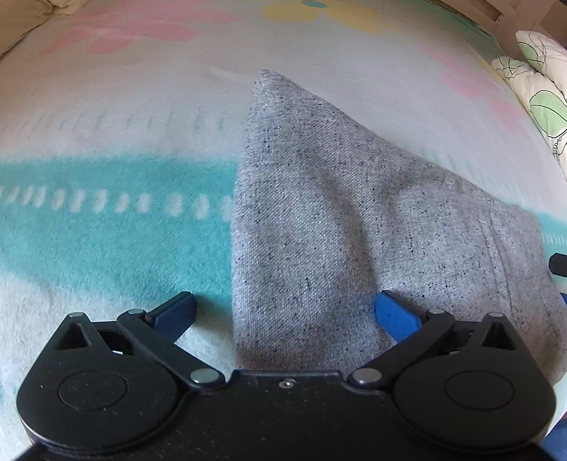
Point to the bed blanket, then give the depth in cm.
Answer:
[99,229], 14.1 cm

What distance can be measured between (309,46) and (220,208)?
0.889 ft

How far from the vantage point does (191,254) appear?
0.488 ft

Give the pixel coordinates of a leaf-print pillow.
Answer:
[543,100]

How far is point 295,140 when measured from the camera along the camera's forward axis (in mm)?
163

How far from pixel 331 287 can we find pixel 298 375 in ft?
0.25

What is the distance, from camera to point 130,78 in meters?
0.21

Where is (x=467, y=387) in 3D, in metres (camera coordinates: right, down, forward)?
(0.046, 0.039, 0.049)

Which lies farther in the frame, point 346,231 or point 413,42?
point 413,42

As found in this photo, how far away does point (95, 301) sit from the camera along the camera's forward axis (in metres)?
0.12

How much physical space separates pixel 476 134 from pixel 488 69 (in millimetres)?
480

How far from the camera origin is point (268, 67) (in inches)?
10.02

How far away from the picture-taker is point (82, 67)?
0.21m

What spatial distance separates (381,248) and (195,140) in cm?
14.4

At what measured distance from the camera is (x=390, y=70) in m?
0.32

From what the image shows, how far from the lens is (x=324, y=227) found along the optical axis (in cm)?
14.5

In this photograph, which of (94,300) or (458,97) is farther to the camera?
(458,97)

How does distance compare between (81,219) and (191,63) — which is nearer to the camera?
(81,219)

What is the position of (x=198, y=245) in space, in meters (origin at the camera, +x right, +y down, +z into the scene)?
(-0.048, 0.008, 0.152)

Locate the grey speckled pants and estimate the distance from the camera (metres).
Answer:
[343, 225], 0.148 metres
